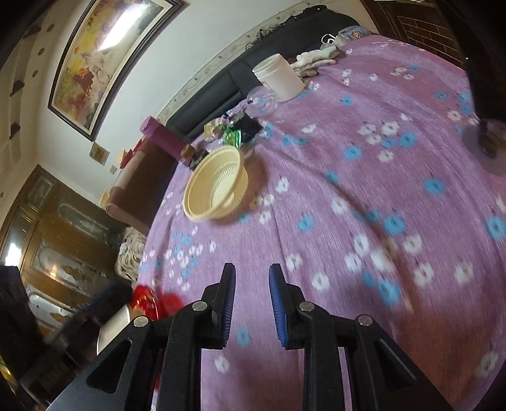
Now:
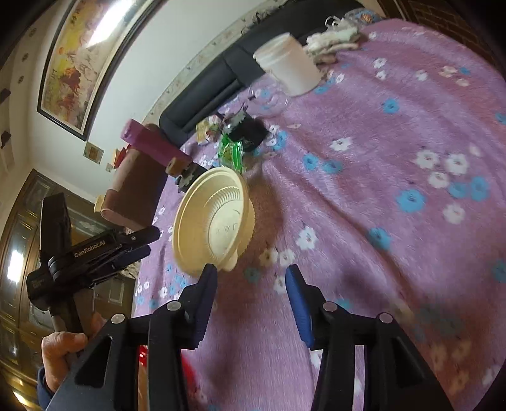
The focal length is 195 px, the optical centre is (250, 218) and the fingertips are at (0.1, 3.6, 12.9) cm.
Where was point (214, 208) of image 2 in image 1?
[217, 180]
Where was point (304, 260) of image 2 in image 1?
[280, 198]
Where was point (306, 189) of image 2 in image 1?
[283, 156]
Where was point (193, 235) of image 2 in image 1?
[199, 199]
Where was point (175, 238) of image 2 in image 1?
[186, 201]
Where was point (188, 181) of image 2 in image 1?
[198, 161]
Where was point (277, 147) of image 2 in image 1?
[267, 136]
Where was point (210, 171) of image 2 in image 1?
[217, 150]
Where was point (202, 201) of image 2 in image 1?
[208, 174]
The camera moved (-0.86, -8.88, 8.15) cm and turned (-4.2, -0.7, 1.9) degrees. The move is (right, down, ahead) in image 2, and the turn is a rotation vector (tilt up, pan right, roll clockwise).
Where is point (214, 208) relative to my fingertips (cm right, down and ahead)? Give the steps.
Match in image 1: (217, 180)
Lens distortion: small
With the camera's turn undone = (217, 180) rotated by (4.2, 0.7, -1.9) degrees = (217, 166)
Disparity in y = 166 - 208 = -42 px
Pixels from centre = 166 - 218 = -52 px
Depth = (focal length * move down - pixels from centre * move ahead) / disparity = (195 * (-8.88) - (-52) * 8.15) / (-42) = (-1731.6 - (-423.8)) / (-42) = -1307.8 / (-42) = 31.1 cm
Right of the camera = (x - centre x) * depth / focal length = (214 - 250) * 31.1 / 195 = -5.7 cm
Down from the camera = (y - centre y) * depth / focal length = (208 - 218) * 31.1 / 195 = -1.6 cm
From the fingertips = (right, down, depth) - fingertips = (-5.7, -1.6, 31.1) - (0.1, 3.6, 12.9) = (-5.8, -5.2, 18.2) cm
Between the fingers? no
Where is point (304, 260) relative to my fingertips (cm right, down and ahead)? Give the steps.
Match in image 1: (280, 198)
Lens distortion: small
With the camera's turn undone = (280, 198) rotated by (4.2, 0.7, -1.9) degrees = (282, 182)
Disparity in y = 182 - 260 = -78 px
Pixels from centre = 182 - 218 = -36 px
Depth = (focal length * move down - pixels from centre * move ahead) / disparity = (195 * (-8.88) - (-36) * 8.15) / (-78) = (-1731.6 - (-293.4)) / (-78) = -1438.2 / (-78) = 18.4 cm
Right of the camera ≈ 5.4 cm
Down from the camera ≈ 4.2 cm
From the fingertips = (right, down, depth) - fingertips = (5.4, 4.2, 18.4) - (0.1, 3.6, 12.9) = (5.3, 0.6, 5.5) cm
Between the fingers? no
